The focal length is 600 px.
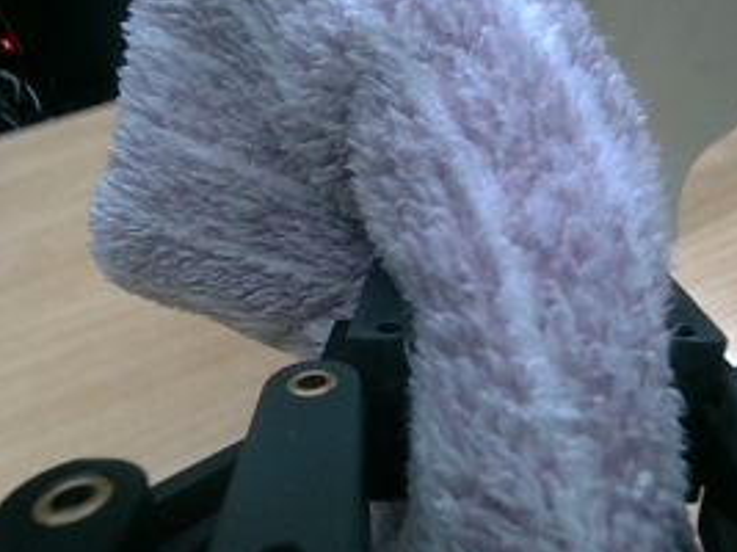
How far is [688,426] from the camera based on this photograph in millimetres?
73

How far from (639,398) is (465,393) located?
2.0cm

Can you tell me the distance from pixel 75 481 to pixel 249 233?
0.06m

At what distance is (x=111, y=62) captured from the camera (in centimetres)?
172.8

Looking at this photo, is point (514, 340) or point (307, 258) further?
point (307, 258)

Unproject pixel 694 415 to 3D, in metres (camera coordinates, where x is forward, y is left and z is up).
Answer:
(0.073, -0.042, -0.018)

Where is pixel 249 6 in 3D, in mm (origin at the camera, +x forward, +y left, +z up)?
(94, 18, 41)

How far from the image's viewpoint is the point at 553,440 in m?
0.06

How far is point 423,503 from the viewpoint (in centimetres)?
6.8

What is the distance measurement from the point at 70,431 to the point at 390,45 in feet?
0.78

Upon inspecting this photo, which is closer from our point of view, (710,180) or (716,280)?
(716,280)

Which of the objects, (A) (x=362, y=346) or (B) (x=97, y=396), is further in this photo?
(B) (x=97, y=396)

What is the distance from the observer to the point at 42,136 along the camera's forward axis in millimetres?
468

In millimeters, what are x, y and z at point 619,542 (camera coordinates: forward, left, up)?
(60, -26, -28)

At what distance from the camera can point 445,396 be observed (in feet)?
0.23

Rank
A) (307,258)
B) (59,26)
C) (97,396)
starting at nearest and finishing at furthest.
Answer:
(307,258) → (97,396) → (59,26)

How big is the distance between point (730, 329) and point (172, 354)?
0.785 feet

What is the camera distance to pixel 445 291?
0.07 meters

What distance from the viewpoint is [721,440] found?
0.07m

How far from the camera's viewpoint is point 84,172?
0.42m

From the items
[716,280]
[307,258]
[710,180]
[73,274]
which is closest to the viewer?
[307,258]
